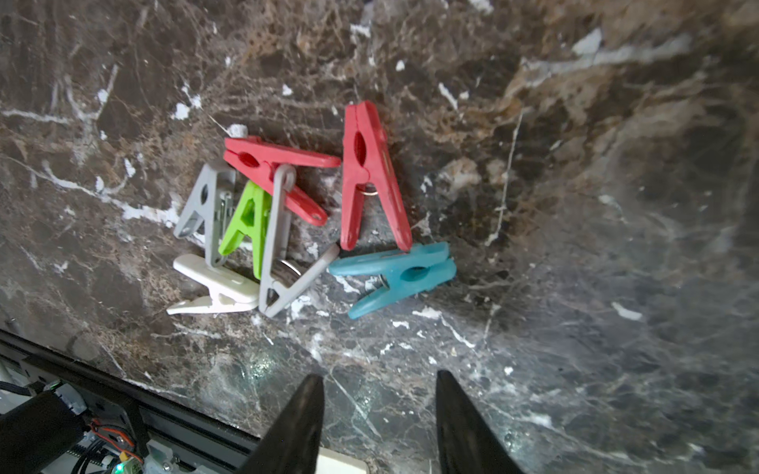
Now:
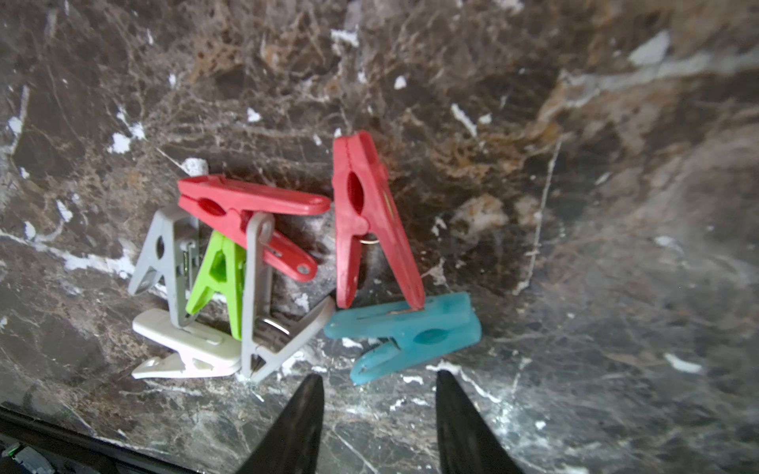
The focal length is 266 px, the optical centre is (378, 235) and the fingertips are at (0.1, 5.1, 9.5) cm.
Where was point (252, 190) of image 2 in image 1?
[281, 148]
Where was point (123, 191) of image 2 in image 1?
[179, 151]
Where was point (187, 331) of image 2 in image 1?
[216, 272]
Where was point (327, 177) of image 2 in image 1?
[340, 141]
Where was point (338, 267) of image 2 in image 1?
[343, 213]
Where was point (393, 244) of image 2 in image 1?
[387, 192]
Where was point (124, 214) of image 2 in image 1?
[177, 170]
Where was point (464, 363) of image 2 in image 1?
[444, 309]
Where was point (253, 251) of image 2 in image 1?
[278, 196]
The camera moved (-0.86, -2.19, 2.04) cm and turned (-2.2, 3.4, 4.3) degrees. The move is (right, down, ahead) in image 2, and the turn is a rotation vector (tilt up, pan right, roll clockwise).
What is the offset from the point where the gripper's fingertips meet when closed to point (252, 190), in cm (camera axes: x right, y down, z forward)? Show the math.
Same point in image 1: (281, 148)
Lens distortion: small
Corrected for the turn = (281, 148) rotated by (2.2, -3.4, -4.3) degrees = (254, 143)
Disparity in y = 143 - 190 = -47 px
Pixels from centre = 143 - 235 = -92 px
Depth = (focal length * move down - pixels from centre * move ahead) / disparity = (266 * (-2.19) - (-92) * 2.04) / (-47) = (-582.54 - (-187.68)) / (-47) = -394.86 / (-47) = 8.4 cm
Right of the camera = (x - centre x) * depth / focal length = (252 - 378) * 8.4 / 266 = -4.0 cm
Down from the camera = (y - centre y) * depth / focal length = (190 - 235) * 8.4 / 266 = -1.4 cm
Offset = (right, down, depth) - fingertips = (-4.0, -1.4, 8.4) - (0.1, 5.1, 9.5) = (-4.1, -6.5, -1.1) cm
Would closing now pinch that exact spot? no
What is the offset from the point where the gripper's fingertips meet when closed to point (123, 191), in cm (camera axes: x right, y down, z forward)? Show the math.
Same point in image 1: (179, 151)
Lens distortion: small, but non-square pixels can throw off triangulation
Depth by eye ≈ 12.0 cm
Right of the camera = (x - centre x) * depth / focal length = (123 - 378) * 12.0 / 266 = -11.5 cm
Down from the camera = (y - centre y) * depth / focal length = (191 - 235) * 12.0 / 266 = -2.0 cm
Offset = (right, down, depth) - fingertips = (-11.5, -2.0, 12.0) - (0.1, 5.1, 9.5) = (-11.6, -7.1, 2.5) cm
Would closing now pinch that exact spot? no
